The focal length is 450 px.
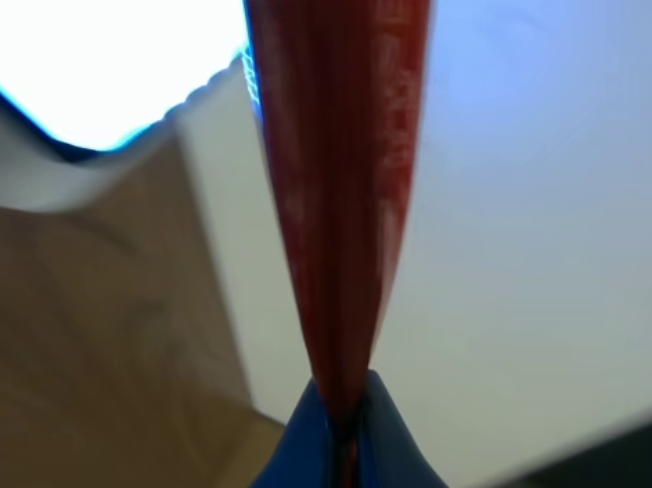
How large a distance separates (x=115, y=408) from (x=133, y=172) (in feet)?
0.700

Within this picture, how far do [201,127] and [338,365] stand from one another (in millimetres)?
266

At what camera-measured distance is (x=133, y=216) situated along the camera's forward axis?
11.84 inches

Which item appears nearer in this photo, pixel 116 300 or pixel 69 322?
pixel 69 322

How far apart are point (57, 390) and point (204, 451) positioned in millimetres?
464

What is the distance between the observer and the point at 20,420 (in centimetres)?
27.0

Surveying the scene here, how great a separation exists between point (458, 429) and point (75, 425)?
0.345 metres

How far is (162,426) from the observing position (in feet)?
1.629

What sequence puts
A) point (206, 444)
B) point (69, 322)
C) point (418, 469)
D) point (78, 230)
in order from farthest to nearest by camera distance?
point (206, 444) > point (69, 322) > point (78, 230) > point (418, 469)

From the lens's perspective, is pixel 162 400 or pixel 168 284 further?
pixel 162 400

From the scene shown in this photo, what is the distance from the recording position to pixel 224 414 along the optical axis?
2.393ft

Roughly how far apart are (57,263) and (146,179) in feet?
0.255

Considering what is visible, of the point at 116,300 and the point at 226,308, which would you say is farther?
the point at 226,308

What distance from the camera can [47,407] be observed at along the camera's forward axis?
290 millimetres

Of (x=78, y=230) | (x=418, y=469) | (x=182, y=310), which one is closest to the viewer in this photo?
(x=418, y=469)

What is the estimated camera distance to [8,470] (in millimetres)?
276

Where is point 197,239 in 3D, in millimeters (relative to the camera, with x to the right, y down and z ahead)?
(-115, -4, 404)

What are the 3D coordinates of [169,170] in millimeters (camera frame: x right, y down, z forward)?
(-110, -52, 318)

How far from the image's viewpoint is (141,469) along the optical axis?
19.03 inches

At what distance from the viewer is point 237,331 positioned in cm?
60.2

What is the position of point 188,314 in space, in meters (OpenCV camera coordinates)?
(-0.135, 0.070, 0.445)

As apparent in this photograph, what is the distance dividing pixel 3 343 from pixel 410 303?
0.799ft

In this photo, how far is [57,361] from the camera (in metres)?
0.282
